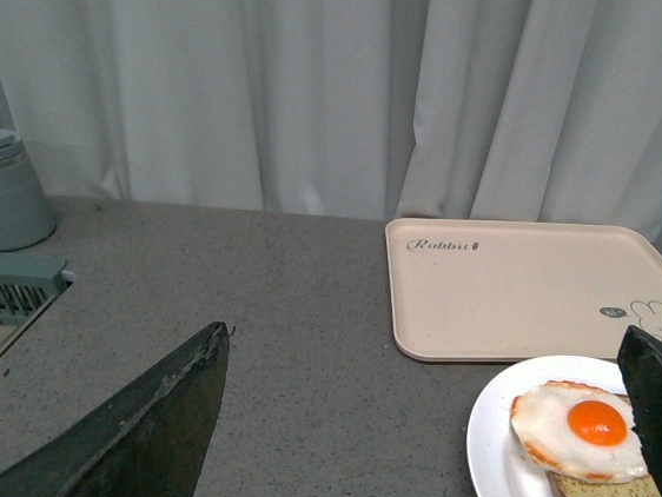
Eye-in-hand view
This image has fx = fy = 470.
end effector lateral offset to the plate located at (x=501, y=435): right: 9.0 centimetres
the plate located at (x=501, y=435) camera depth: 37.7 centimetres
